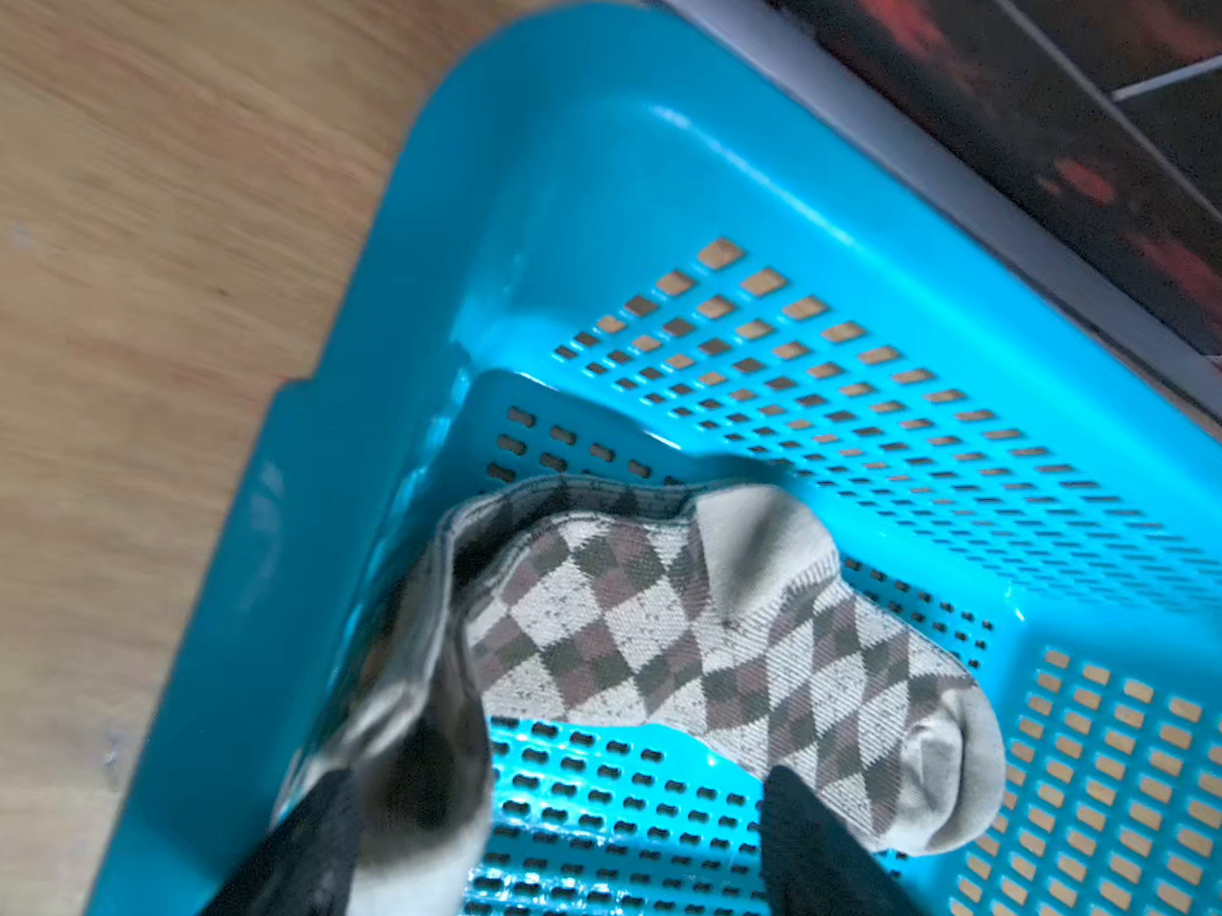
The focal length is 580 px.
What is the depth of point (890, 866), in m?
0.27
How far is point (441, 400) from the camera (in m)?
0.12
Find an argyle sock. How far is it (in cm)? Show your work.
Pixel: (671, 606)
Edge pixels: (707, 743), (795, 498)
Apparent size = √((795 − 707)² + (743 − 498)²) = 260 px
Actual size ≈ 8.5 cm
Depth = focal length × actual size ÷ apparent size = 580 × 8.5 ÷ 260 = 19.0 cm
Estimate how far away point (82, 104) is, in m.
0.14
